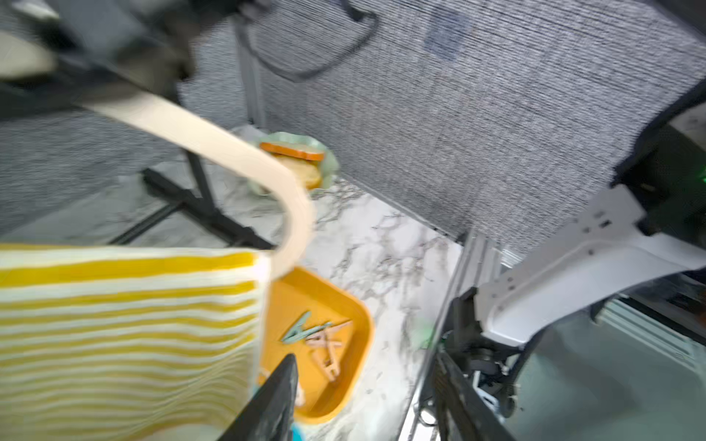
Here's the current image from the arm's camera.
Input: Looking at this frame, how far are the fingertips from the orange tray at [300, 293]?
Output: Approx. 35.9 centimetres.
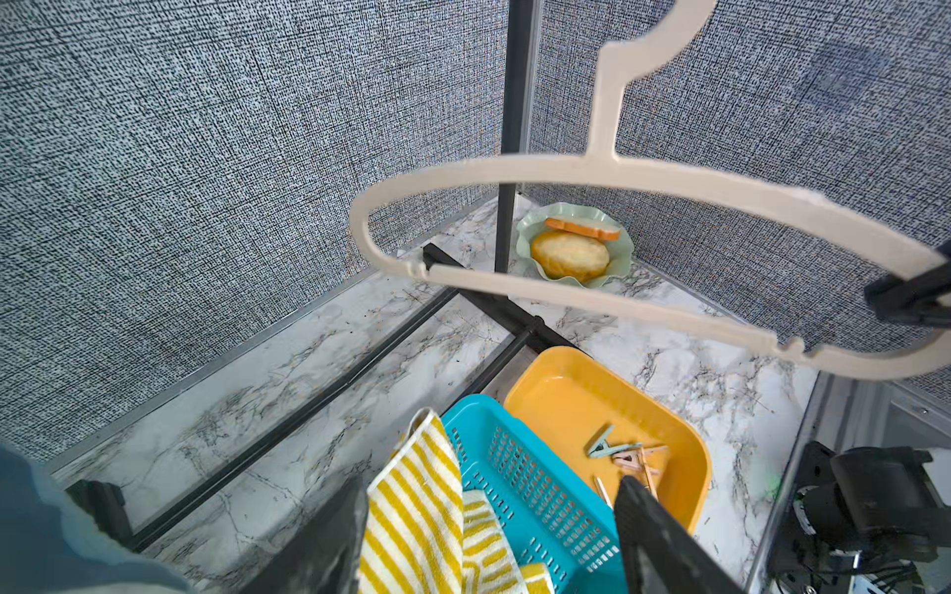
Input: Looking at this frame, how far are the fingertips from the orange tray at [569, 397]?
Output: Approx. 43.0 centimetres.
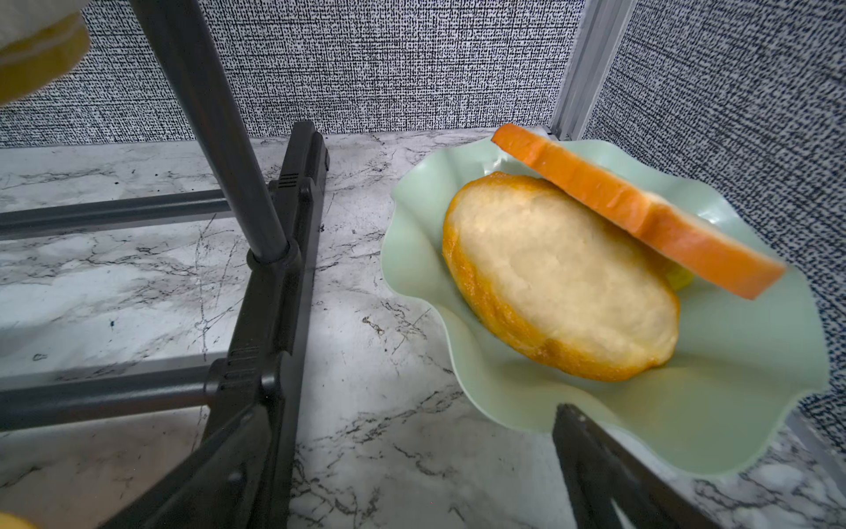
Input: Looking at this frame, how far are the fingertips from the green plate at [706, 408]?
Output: Approx. 12.3 centimetres.
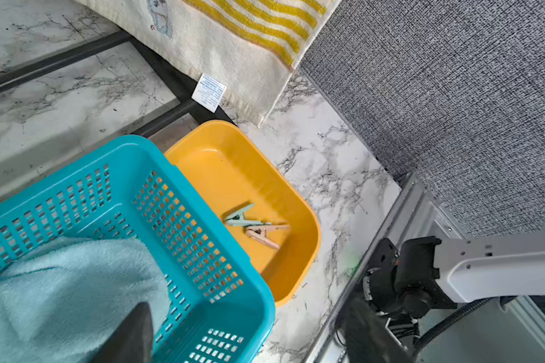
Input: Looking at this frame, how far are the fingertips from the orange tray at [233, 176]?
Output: Approx. 42.6 centimetres.
